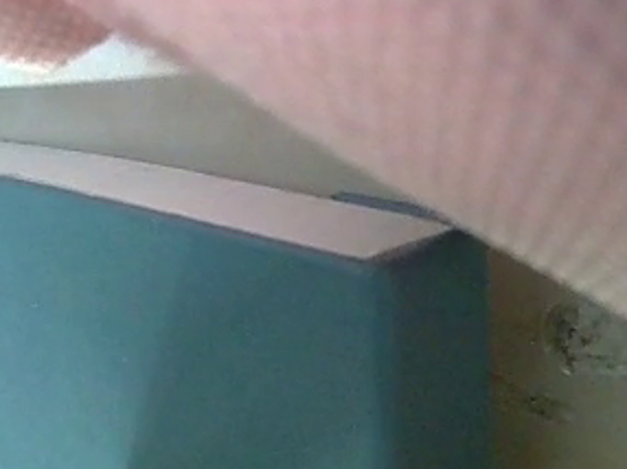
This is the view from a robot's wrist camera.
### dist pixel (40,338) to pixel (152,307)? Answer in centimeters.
My estimate is 2 cm.

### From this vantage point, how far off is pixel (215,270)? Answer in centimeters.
Approximately 7 cm.

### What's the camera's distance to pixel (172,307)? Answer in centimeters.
That's 7 cm.

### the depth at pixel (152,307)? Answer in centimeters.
It's 8 cm away.

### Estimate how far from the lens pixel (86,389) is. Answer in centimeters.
Roughly 9 cm from the viewpoint.

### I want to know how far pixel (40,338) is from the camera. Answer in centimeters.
Estimated at 9 cm.

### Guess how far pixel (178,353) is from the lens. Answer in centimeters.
Around 8 cm.

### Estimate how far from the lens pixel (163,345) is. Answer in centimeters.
Looks like 8 cm.

